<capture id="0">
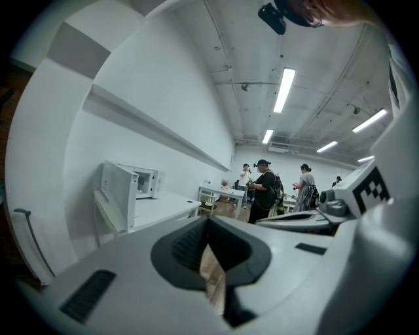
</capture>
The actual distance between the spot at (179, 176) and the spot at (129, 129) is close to 0.98 m.
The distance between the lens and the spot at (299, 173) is 3.88 m.
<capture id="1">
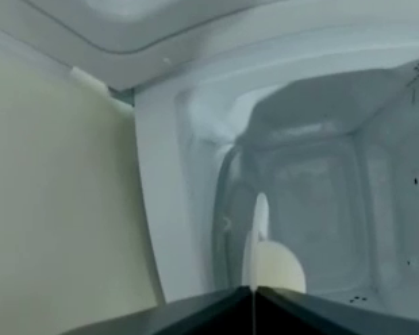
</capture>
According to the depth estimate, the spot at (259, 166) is 0.33 m from the camera.
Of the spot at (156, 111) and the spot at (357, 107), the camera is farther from the spot at (357, 107).
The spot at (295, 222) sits 0.30 m from the camera.
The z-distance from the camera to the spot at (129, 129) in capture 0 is 0.73 m.
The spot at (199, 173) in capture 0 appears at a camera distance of 2.11 m.
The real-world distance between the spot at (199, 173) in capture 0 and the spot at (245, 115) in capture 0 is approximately 2.48 m.
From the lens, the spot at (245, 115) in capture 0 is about 2.94 m away.
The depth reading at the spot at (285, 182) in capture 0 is 4.05 m.
